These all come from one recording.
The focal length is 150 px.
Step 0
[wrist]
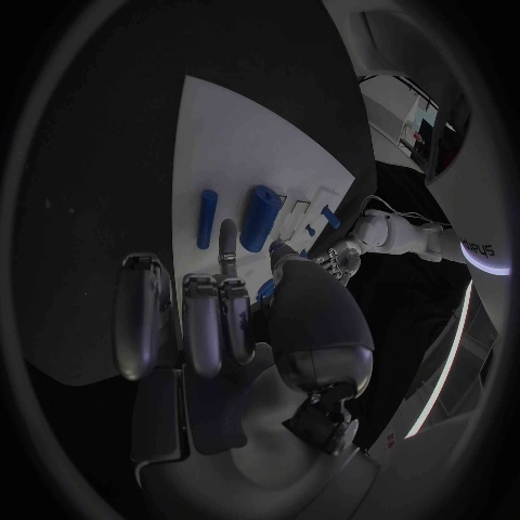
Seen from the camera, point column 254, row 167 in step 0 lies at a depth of 122 millimetres.
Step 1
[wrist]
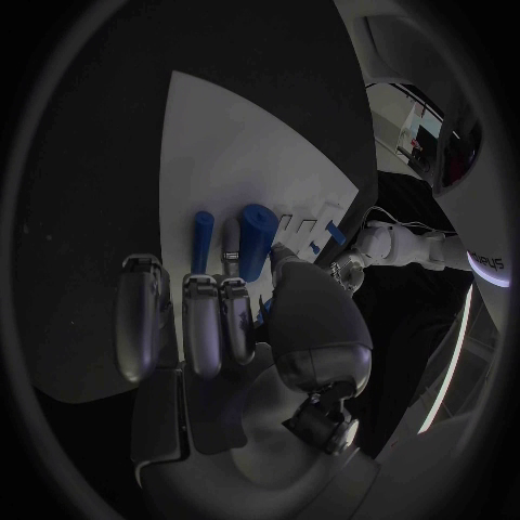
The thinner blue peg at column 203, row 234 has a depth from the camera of 91 millimetres.
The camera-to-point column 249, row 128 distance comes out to 76 millimetres.
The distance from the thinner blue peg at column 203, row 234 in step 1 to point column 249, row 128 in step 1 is 62 millimetres.
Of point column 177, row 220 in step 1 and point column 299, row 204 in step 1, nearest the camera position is point column 177, row 220 in step 1.
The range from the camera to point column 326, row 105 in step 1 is 92 millimetres.
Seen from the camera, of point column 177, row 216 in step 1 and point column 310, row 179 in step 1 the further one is point column 310, row 179 in step 1.
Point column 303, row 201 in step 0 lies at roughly 194 millimetres from the camera.
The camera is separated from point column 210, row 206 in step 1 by 96 millimetres.
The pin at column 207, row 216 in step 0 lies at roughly 110 millimetres from the camera.
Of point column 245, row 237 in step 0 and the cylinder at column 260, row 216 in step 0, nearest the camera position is the cylinder at column 260, row 216 in step 0.
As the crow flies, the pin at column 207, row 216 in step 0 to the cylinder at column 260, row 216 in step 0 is 47 millimetres.
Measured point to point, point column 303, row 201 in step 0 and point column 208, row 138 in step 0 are 148 millimetres apart.
